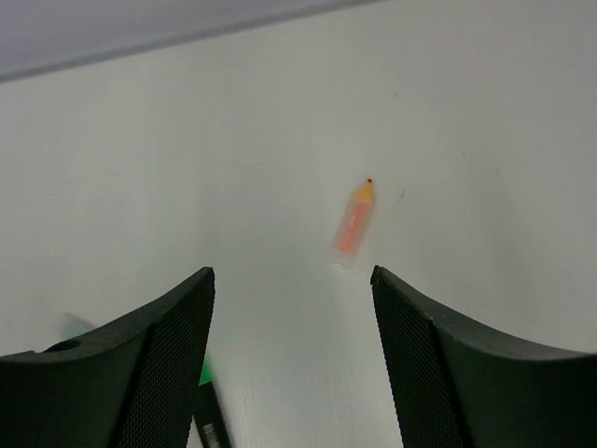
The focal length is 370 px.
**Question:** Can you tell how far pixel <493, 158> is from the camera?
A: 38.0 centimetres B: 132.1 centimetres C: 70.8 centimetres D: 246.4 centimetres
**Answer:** A

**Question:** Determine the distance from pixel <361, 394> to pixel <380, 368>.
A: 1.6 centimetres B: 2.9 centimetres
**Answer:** B

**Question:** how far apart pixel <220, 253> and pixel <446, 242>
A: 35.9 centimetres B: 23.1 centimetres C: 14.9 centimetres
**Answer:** B

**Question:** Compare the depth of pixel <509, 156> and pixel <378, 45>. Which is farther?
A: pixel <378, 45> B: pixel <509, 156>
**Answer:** A

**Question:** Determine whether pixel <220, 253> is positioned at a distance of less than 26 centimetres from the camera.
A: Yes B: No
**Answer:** B

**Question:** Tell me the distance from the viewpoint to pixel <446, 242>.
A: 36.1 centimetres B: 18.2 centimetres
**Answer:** A

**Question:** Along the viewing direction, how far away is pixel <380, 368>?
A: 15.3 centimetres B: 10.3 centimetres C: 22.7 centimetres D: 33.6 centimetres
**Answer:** D

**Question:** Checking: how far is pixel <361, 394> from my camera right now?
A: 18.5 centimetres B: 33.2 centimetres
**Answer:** B

